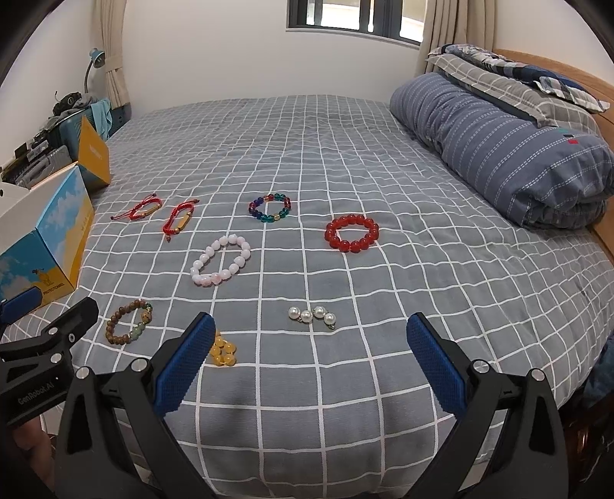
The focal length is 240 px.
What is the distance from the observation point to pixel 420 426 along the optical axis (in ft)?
0.438

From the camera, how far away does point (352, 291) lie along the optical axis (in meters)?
0.246

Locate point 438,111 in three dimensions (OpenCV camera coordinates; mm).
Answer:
(403, -428, 559)

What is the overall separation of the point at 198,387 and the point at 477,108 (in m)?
0.749

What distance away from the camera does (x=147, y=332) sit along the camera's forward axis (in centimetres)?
19.0

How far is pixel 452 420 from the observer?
13.1 cm

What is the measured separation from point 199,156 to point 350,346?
1.944 feet

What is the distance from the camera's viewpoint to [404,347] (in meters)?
0.190

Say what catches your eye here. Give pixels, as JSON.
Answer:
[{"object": "wooden headboard", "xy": [539, 60]}]

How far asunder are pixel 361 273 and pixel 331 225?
87mm

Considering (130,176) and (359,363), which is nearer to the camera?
(359,363)

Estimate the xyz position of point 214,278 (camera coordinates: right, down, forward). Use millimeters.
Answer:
(-100, 31, 240)

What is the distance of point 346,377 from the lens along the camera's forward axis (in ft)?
0.566

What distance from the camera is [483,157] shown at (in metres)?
0.375

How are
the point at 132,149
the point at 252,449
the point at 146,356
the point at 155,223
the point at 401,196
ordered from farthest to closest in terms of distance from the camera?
the point at 132,149
the point at 401,196
the point at 155,223
the point at 146,356
the point at 252,449

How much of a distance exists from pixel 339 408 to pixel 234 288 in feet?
0.514

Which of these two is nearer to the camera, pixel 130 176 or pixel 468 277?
pixel 468 277

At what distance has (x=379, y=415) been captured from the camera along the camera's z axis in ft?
0.479
